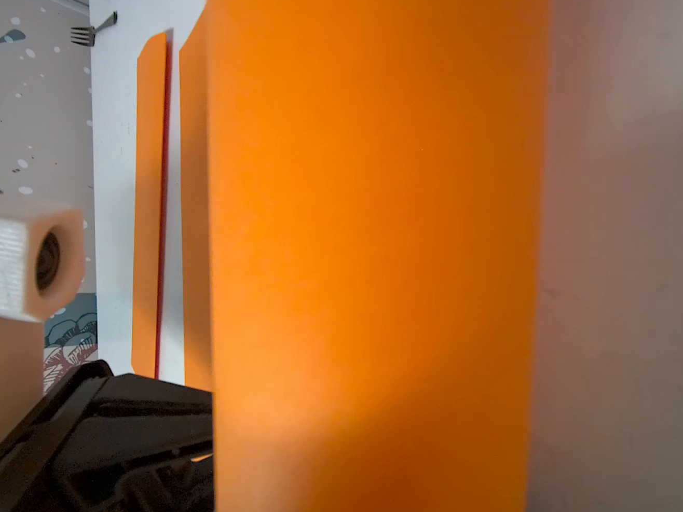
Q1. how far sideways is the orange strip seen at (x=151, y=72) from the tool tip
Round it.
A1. Probably 7 inches to the left.

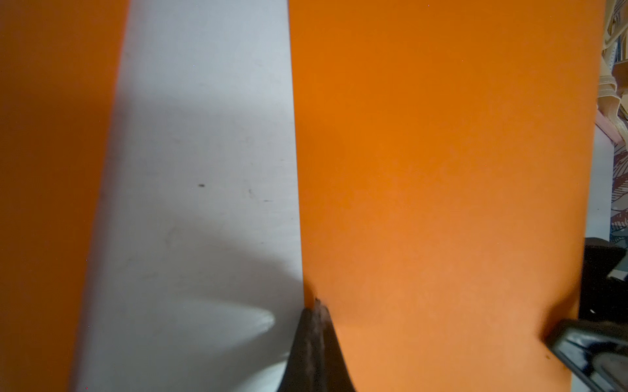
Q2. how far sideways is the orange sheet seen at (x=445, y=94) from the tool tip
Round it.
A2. Probably 3 inches to the right.

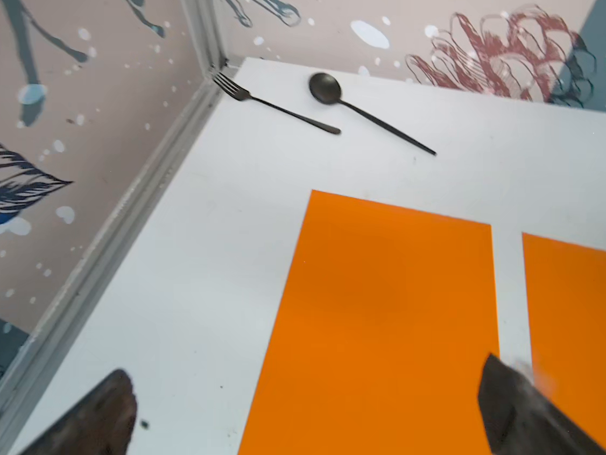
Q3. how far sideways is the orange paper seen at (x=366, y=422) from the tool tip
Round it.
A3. Probably 2 inches to the right.

